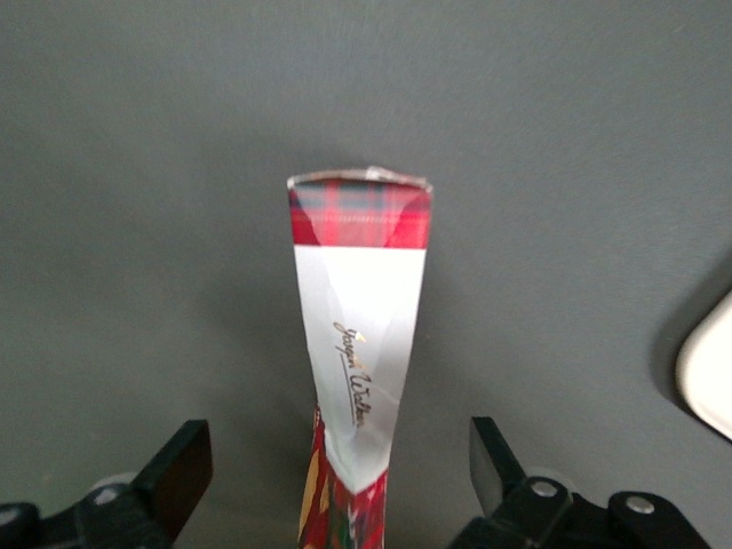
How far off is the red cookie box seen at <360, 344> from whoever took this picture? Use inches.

4.8 in

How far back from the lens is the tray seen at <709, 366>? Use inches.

9.0 in

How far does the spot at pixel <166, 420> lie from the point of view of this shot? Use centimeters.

25.7 cm

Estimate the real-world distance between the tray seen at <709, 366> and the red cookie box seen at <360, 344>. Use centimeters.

20.9 cm

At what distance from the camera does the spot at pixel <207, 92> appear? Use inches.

8.3 in

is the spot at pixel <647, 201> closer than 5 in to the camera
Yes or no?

no

